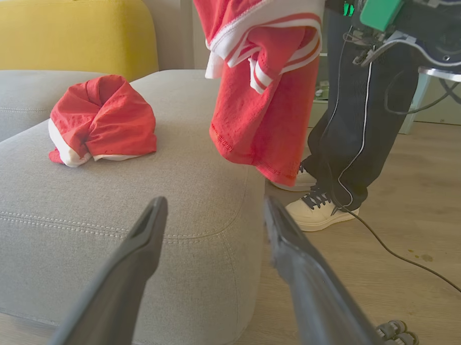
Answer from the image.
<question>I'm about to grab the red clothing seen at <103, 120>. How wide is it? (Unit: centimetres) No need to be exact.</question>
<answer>17 cm</answer>
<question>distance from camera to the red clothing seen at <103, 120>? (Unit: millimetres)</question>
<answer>389 mm</answer>
